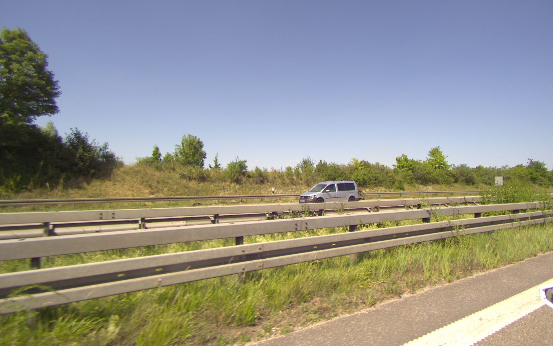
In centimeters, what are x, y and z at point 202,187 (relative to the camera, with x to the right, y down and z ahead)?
(-798, 124, 2957)

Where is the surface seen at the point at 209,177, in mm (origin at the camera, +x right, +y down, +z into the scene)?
(-7690, 238, 31444)

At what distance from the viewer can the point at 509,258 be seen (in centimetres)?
517

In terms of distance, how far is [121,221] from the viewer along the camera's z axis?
16.7 ft

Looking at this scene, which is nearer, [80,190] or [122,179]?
[80,190]

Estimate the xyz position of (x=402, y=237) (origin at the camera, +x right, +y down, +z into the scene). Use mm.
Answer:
(1978, 954, 4522)

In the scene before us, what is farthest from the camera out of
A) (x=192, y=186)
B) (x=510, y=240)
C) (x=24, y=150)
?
(x=192, y=186)

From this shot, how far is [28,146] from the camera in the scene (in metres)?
22.7

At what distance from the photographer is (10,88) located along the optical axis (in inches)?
805

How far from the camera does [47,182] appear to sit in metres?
20.9

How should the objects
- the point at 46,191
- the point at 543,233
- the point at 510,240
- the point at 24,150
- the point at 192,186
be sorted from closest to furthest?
the point at 510,240
the point at 543,233
the point at 46,191
the point at 24,150
the point at 192,186

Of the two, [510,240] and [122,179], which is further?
[122,179]

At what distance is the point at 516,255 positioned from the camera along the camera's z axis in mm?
5371

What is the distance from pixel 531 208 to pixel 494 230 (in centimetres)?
283

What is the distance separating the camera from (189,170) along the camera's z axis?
30367 mm

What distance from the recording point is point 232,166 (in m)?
33.3

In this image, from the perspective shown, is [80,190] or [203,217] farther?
[80,190]

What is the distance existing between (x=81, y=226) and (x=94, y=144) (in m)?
28.2

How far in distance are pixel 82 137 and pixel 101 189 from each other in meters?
4.89

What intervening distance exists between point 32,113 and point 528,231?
28.6m

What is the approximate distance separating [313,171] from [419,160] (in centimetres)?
2495

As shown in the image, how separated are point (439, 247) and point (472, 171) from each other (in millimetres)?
69164

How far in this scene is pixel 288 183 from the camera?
36.6 metres
